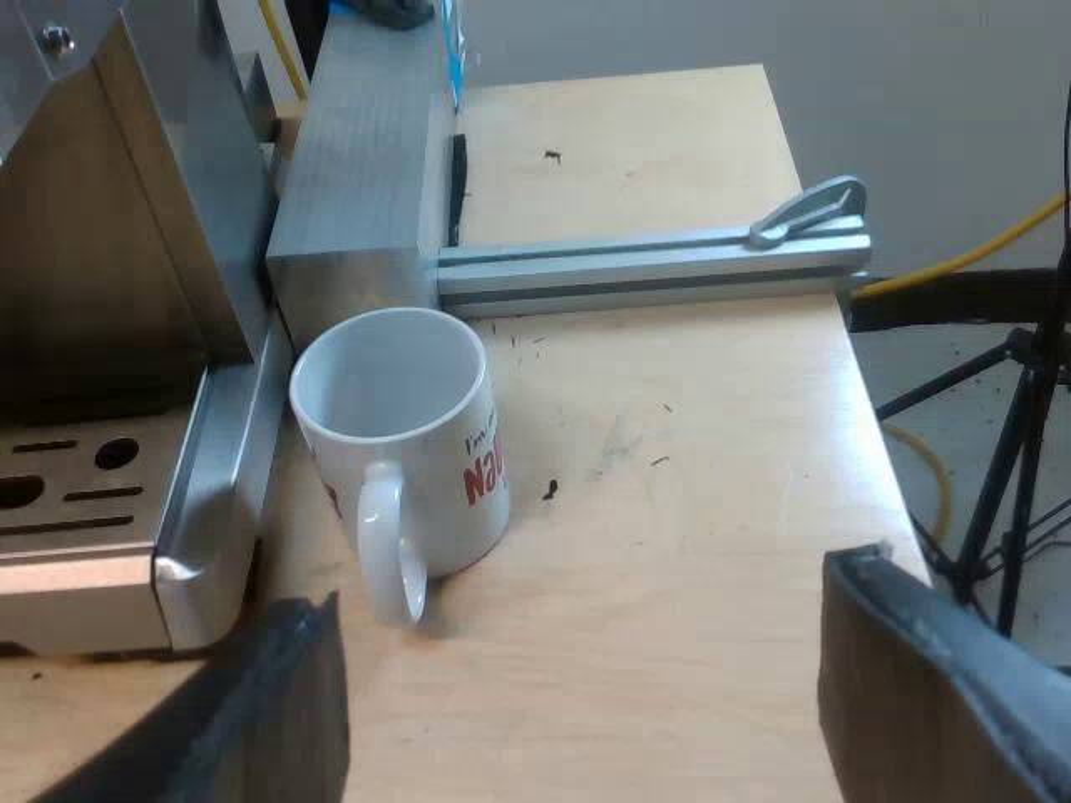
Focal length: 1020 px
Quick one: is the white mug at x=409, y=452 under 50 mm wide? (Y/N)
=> N
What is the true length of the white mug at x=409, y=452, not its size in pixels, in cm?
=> 12.0 cm
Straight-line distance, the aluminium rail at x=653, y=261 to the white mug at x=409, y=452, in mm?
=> 219 mm
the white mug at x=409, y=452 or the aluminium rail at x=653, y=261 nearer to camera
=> the white mug
